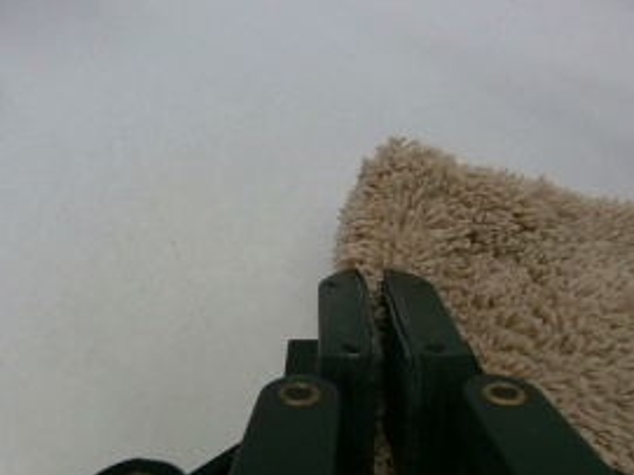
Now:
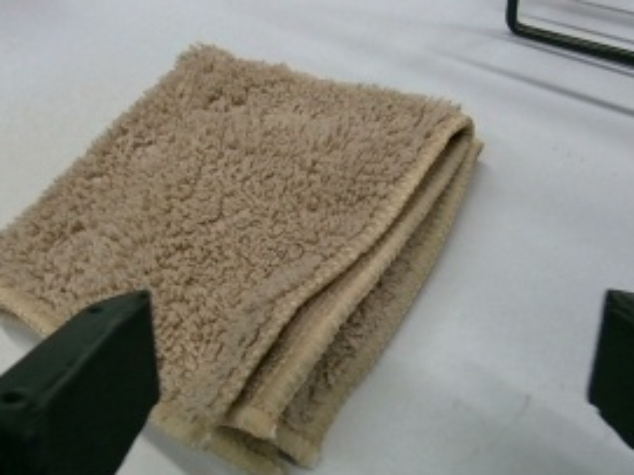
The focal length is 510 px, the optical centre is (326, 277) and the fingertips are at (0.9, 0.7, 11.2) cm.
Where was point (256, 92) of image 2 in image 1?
[533, 239]
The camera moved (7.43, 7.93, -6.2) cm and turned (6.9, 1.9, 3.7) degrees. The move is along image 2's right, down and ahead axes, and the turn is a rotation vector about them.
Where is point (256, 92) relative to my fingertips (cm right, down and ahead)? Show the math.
In image 1: (533, 239)
Lens distortion: small
Without the rotation = (533, 239) rotated by (-6.9, -1.9, -3.7) degrees = (512, 288)
Shift in x = 512 - 256 = 256 px
Pixels from centre = 512 - 326 = 186 px
Depth = (focal length × move right - pixels from centre × move ahead) / shift = (510 × 7.43 - 186 × (-6.2)) / 256 = (3789.3 - (-1153.2)) / 256 = 4942.5 / 256 = 19.3 cm
Right of the camera = (x - centre x) × depth / focal length = (256 - 326) × 19.3 / 510 = -2.6 cm
Down from the camera = (y - centre y) × depth / focal length = (92 - 277) × 19.3 / 510 = -7.0 cm
Offset = (right, down, depth) - fingertips = (-2.6, -7.0, 19.3) - (0.9, 0.7, 11.2) = (-3.5, -7.7, 8.1) cm
Would the fingertips close on that exact spot? no
